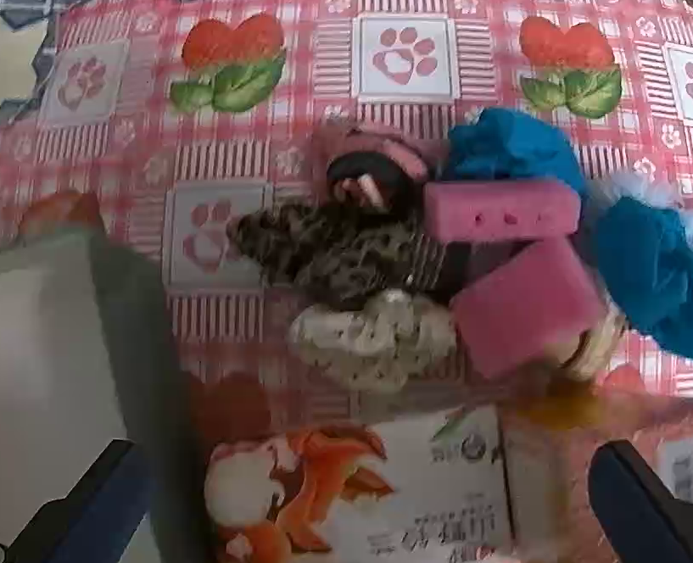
tissue pack pixel = (365, 508)
cream scrunchie (x, y) = (373, 342)
leopard scrunchie visible = Yes
